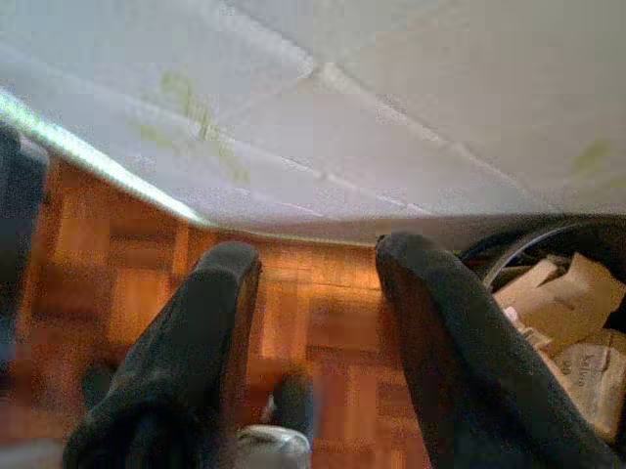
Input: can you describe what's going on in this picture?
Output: two dark gripper fingers reach in over a reddish-brown wooden parquet floor. a big pale surface with seams and some yellowish-green marks fills the top of the view. on the right there's a dark round-rimmed bin with pieces of brown cardboard or paper in it.
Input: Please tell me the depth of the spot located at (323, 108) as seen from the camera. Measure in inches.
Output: 7.7
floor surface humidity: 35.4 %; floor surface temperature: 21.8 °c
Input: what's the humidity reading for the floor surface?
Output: the floor surface humidity is 35.4 %.
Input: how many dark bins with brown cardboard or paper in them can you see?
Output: there's one, over on the right side.
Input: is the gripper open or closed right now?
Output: it's open, with a clear gap between the two fingers.
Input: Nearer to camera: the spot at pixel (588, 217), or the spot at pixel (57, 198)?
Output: spot at pixel (588, 217)
